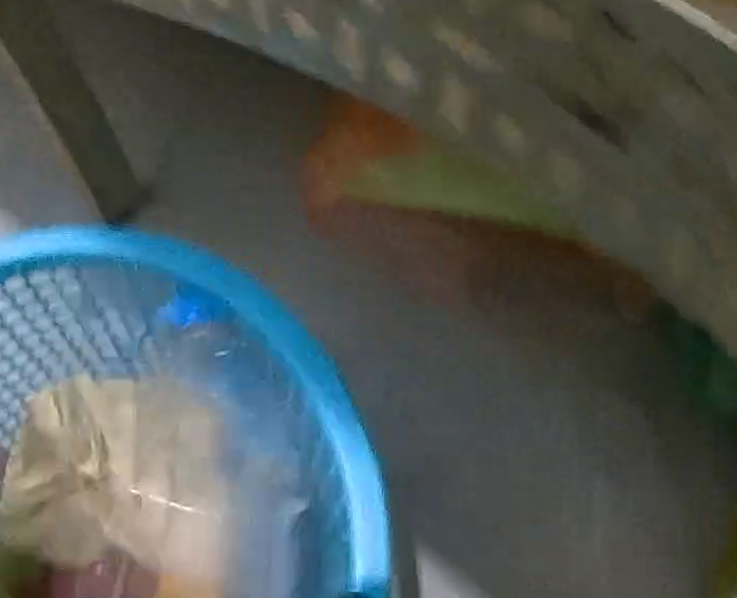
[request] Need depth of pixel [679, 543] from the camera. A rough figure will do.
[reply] 413 millimetres
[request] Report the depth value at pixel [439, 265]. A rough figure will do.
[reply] 494 millimetres
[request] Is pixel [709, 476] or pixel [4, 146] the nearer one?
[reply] pixel [709, 476]
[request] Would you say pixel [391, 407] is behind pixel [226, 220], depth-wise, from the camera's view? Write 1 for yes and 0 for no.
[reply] 0
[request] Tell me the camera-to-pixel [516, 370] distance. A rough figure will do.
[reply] 460 millimetres
